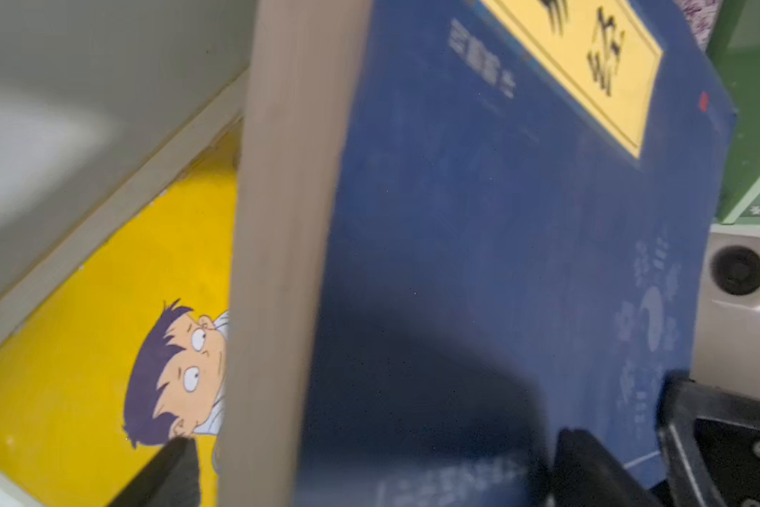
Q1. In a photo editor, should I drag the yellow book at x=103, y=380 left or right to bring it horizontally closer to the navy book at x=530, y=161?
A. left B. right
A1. B.

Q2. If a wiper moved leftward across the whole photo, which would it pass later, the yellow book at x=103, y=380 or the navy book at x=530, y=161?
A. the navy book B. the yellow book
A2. B.

